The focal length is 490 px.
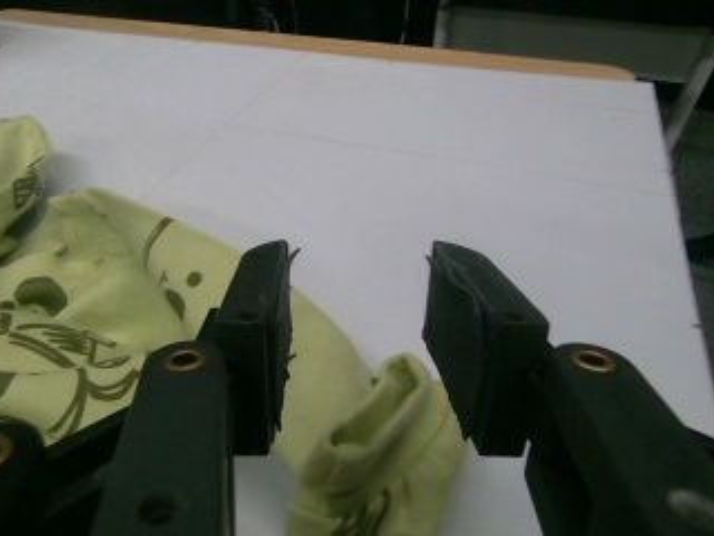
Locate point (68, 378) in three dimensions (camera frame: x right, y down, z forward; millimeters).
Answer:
(-85, 33, 137)

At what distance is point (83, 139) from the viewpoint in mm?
328

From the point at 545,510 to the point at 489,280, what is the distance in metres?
0.036

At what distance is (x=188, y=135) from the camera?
0.333 metres

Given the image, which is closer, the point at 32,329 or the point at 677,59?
the point at 32,329

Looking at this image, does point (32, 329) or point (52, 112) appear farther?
point (52, 112)

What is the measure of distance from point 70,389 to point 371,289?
0.417 ft

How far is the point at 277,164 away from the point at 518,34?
1495 mm

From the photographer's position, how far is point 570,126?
336 millimetres

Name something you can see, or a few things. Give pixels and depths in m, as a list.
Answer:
- sleeve cuff [384,427]: 0.144 m

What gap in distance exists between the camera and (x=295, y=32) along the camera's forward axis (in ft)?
6.301

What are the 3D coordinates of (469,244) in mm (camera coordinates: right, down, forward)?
(55, -12, 245)

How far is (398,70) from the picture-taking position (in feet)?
1.346

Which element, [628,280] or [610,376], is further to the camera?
[628,280]

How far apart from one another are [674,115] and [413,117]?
151.4 cm

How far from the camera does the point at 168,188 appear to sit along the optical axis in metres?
0.282

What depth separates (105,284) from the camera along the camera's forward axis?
7.70 inches

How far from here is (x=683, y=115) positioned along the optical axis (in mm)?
1498
